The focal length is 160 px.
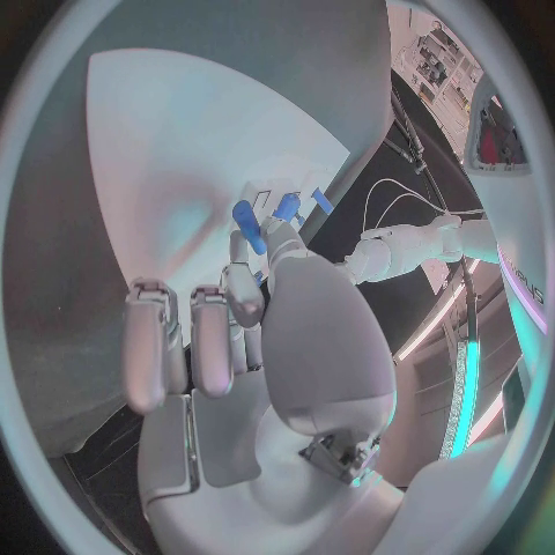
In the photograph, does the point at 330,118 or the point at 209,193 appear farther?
the point at 330,118

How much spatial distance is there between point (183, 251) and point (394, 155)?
0.812 m

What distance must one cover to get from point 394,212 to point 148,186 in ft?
2.644

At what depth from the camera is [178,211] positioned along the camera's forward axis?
89 mm

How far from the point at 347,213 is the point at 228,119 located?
71.7cm

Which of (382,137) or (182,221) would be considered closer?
(182,221)

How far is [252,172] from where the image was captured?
0.387 feet

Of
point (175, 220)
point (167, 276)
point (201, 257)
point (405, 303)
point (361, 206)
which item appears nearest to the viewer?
point (175, 220)

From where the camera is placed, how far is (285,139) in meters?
0.115

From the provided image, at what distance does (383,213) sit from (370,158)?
202 mm

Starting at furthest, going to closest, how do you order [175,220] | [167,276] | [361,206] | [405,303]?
[405,303] > [361,206] > [167,276] > [175,220]

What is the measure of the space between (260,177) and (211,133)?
0.066 m

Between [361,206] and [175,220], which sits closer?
[175,220]

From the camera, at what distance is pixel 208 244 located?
0.464ft

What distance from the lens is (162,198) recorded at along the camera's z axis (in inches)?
2.87

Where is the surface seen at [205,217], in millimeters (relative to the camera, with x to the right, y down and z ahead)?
(-53, -38, 114)

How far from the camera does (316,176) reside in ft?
0.721

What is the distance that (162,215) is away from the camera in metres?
0.080

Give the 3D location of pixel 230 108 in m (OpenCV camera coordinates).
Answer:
(-0.023, -0.076, 0.065)

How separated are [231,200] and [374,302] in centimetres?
109.3

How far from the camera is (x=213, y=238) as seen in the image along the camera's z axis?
0.464ft

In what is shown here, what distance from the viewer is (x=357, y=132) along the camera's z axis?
0.708ft

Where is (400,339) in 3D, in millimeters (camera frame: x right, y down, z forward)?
(942, 367, 874)
